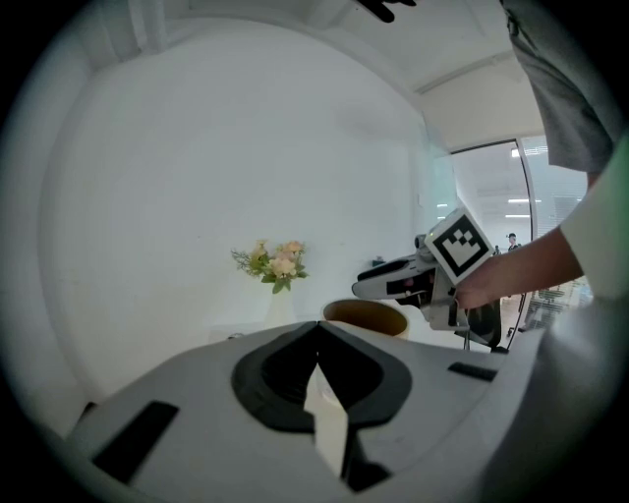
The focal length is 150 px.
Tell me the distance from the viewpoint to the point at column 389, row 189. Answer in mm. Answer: 785 mm
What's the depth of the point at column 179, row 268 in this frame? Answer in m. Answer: 0.378 m
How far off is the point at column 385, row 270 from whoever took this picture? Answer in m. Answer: 0.252 m
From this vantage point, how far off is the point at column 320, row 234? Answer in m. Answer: 0.602 m
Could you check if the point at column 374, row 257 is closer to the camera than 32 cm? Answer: no
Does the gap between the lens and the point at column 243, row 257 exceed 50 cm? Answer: no
